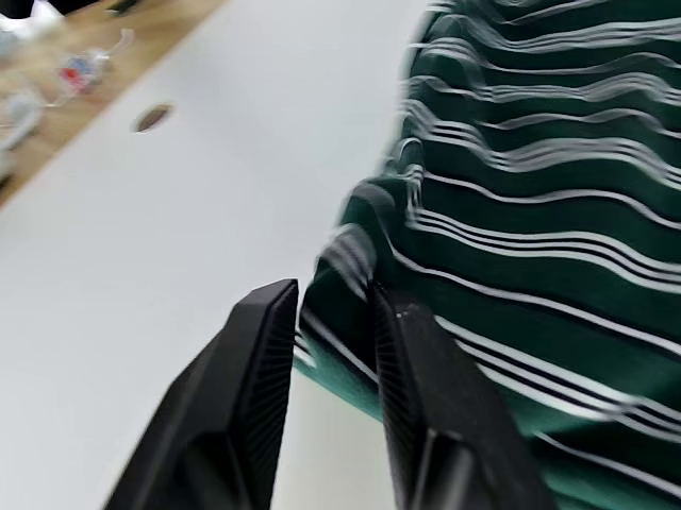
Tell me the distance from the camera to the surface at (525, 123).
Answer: 5.9in.
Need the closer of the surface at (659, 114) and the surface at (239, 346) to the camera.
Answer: The surface at (239, 346).
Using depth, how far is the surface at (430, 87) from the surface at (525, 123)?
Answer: 2.1in.
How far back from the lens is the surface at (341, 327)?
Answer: 3.5in.
